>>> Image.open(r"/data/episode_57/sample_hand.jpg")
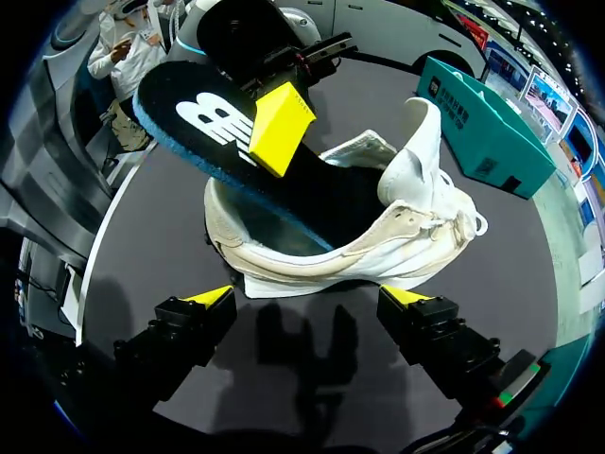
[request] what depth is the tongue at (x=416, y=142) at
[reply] around 3.1 inches
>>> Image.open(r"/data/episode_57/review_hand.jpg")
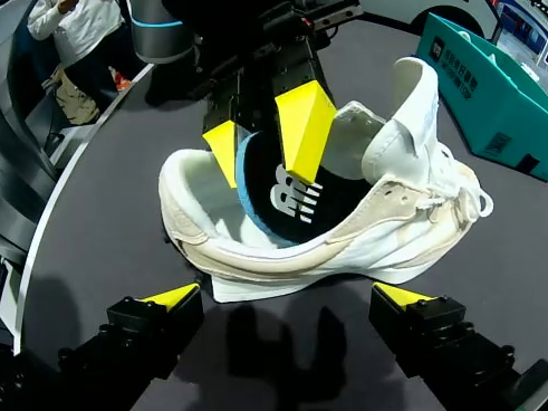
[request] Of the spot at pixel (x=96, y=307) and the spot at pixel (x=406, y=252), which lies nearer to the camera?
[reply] the spot at pixel (x=406, y=252)
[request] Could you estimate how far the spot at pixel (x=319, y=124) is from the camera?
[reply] around 3.8 inches
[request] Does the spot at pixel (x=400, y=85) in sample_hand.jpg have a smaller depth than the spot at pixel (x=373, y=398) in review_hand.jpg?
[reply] no
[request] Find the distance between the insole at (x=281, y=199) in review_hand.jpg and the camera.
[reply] around 4.5 inches
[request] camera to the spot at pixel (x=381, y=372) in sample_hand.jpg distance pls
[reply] around 5.6 inches
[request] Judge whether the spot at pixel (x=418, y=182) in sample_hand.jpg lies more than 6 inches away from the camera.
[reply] no
